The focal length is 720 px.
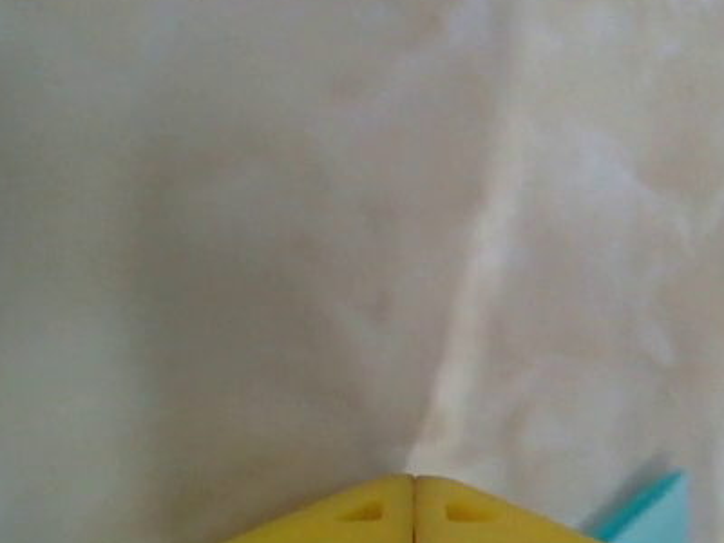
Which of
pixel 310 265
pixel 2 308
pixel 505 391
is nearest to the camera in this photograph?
pixel 2 308

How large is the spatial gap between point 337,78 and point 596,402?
0.08 metres

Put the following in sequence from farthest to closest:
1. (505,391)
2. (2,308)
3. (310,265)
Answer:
(505,391)
(310,265)
(2,308)

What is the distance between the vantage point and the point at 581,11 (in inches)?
4.55

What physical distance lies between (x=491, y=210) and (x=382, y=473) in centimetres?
4.1

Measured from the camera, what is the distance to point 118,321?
0.234ft

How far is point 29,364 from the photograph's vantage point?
6.7 cm

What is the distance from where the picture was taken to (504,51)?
104mm

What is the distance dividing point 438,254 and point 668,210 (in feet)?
0.22

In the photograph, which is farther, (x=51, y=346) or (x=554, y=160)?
(x=554, y=160)

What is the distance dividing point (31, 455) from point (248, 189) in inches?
1.32

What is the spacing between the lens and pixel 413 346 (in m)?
0.10

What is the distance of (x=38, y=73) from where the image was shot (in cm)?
6.5

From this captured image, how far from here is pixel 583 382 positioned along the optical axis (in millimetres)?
125

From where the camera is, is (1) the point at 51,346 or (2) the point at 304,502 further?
(2) the point at 304,502

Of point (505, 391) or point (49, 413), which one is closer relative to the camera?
point (49, 413)

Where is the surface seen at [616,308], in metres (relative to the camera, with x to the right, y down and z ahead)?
(0.048, 0.007, 0.130)

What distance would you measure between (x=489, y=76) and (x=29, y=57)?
6.2cm

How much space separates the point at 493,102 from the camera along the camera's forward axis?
10.3 centimetres

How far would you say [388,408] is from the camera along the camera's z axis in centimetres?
9.5

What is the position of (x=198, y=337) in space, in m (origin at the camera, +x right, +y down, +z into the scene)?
(-0.017, 0.007, 0.077)

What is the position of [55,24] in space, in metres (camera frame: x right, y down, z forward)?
(-0.028, -0.022, 0.065)

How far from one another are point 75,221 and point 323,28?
0.04 metres
